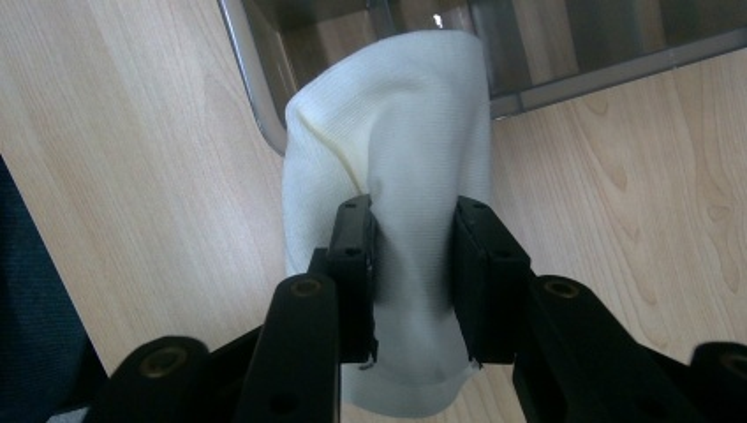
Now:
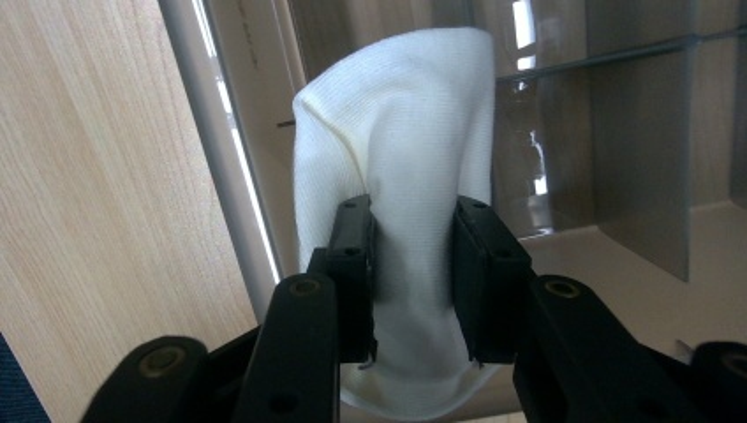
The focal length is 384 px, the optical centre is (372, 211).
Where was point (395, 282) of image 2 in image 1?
moved
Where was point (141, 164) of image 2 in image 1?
[152, 76]
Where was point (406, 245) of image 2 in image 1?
moved
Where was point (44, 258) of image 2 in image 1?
[75, 157]
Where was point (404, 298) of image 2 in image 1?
moved
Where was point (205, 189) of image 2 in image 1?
[200, 91]
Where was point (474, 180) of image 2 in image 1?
moved
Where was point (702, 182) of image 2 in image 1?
[558, 60]
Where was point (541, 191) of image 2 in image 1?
hidden
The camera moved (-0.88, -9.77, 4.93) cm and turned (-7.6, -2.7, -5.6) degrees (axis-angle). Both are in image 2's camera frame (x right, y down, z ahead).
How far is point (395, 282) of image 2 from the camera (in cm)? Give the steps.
Match in image 1: it moved, so can't triangulate
Depth by eye ≈ 9.7 cm
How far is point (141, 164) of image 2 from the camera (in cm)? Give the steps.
Match in image 1: (152, 76)
Lens distortion: small
With the camera's turn undone = (152, 76) rotated by (7.6, 2.7, 5.6) degrees = (180, -1)
Parallax in y = -1 - 164 = -165 px
Pixels from centre = -1 - 211 = -212 px
Depth = (focal length * move down - pixels from centre * move ahead) / parallax = (384 * (-9.77) - (-212) * 4.93) / (-165) = (-3751.68 - (-1045.16)) / (-165) = -2706.52 / (-165) = 16.4 cm
